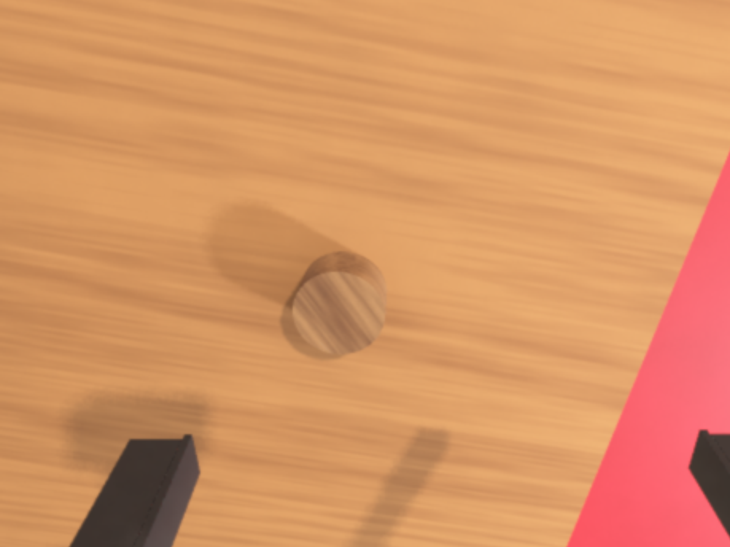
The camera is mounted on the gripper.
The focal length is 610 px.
<question>Give me the depth of the cylinder at (341,302).</question>
<answer>The camera is 236mm from the cylinder at (341,302).</answer>
<question>distance camera the spot at (466,121)</question>
<answer>It's roughly 227mm from the lens.</answer>
<question>From where this photo was taken, how far away is the spot at (271,147)?</question>
<answer>Close to 236mm.</answer>
<question>Give the depth of the spot at (239,287) relative to the camera.</question>
<answer>About 260mm from the camera.</answer>
<question>Where along the depth axis is the spot at (212,337), counting from the camera?</question>
<answer>It's 270mm away.</answer>
